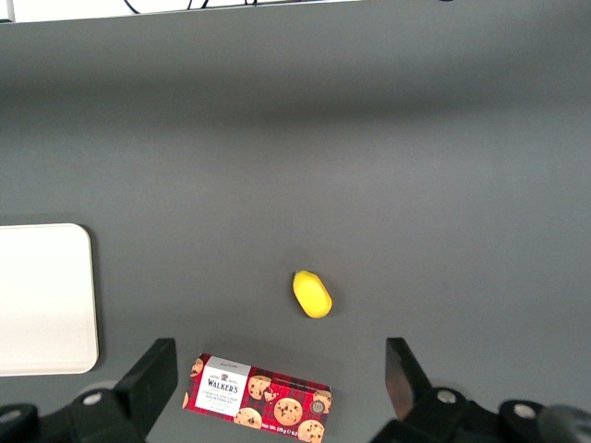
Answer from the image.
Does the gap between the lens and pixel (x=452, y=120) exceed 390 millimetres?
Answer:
Yes
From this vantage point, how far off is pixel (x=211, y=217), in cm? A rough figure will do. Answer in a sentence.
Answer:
The camera sees pixel (x=211, y=217) at a depth of 60 centimetres.
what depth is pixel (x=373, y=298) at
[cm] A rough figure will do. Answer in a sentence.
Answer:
The camera sees pixel (x=373, y=298) at a depth of 60 centimetres.
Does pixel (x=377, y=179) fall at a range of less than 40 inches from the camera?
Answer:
Yes
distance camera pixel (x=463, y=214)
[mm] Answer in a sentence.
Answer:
The camera sees pixel (x=463, y=214) at a depth of 583 millimetres.
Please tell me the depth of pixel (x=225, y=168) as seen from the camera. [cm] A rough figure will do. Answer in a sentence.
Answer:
Measured from the camera, pixel (x=225, y=168) is 60 centimetres away.
